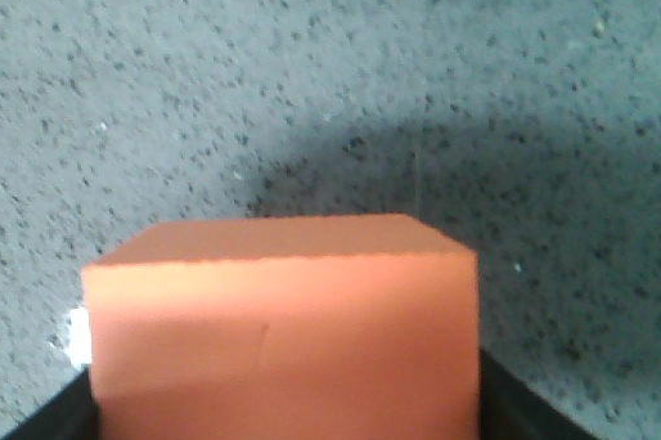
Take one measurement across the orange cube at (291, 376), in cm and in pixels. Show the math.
Real span ≈ 5.8 cm
Edge pixels: (91, 376), (477, 376)
Span in pixels = 477 − 91 = 386 px
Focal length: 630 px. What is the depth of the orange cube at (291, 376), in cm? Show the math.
Distance from the camera = focal length × real span ÷ span in pixels = 630 × 5.8 ÷ 386 = 9.5 cm
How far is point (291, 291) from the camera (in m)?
0.095
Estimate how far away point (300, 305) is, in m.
0.096
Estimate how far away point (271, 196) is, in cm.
18.5
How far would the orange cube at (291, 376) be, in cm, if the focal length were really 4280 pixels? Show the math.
Distance from the camera = focal length × real span ÷ span in pixels = 4280 × 5.8 ÷ 386 = 64.3 cm
